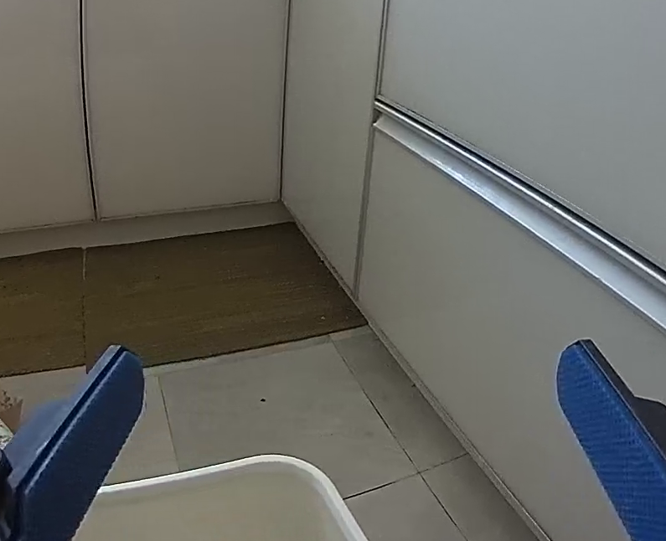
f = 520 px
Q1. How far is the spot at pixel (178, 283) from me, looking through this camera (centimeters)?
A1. Estimated at 96.4 cm.

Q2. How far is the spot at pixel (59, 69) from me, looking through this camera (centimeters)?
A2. Estimated at 78.6 cm.

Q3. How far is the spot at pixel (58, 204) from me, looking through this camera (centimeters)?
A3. Estimated at 92.2 cm.

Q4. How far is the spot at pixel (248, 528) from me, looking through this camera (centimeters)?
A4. Estimated at 37.0 cm.

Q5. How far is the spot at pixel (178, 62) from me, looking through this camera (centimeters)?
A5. Estimated at 87.1 cm.

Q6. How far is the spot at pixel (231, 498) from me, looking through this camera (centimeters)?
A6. Estimated at 34.6 cm.

